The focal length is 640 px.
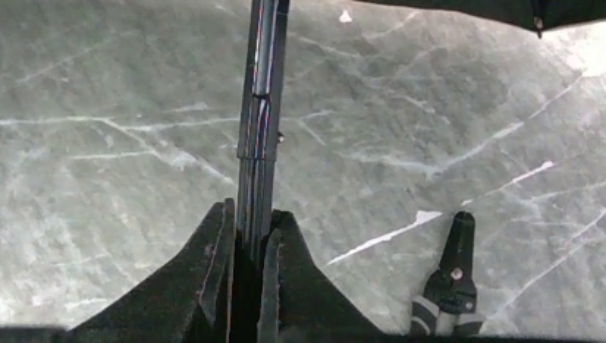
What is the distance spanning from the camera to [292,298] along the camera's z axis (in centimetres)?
9.2

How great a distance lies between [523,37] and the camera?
0.564 metres

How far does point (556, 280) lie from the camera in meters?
0.507

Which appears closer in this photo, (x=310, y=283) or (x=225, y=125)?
(x=310, y=283)

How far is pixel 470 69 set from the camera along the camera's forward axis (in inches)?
21.44

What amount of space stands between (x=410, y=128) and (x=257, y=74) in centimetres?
40.7

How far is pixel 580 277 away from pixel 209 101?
32.2 cm

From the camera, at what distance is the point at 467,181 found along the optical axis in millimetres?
515

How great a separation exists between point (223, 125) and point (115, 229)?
4.42 inches

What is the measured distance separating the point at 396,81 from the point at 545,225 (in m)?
0.165

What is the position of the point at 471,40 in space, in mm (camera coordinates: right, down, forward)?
(145, -114, 553)

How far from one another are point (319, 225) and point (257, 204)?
0.361 metres

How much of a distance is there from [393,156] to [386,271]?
0.301 ft

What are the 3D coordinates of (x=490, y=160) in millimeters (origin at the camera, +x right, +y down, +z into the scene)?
(152, -9, 525)

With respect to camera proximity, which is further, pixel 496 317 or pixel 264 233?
pixel 496 317

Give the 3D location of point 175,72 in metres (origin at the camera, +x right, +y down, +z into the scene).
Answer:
(-0.101, -0.078, 0.493)

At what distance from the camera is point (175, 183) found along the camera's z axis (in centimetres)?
46.9

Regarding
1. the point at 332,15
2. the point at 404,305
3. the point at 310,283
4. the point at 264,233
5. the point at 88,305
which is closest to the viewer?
the point at 310,283

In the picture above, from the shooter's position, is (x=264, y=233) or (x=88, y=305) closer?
(x=264, y=233)

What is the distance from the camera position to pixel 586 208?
52.9cm

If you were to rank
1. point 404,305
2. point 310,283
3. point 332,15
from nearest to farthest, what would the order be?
point 310,283 < point 404,305 < point 332,15

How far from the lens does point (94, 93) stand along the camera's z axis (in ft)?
1.559

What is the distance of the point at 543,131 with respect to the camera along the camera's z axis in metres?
0.542
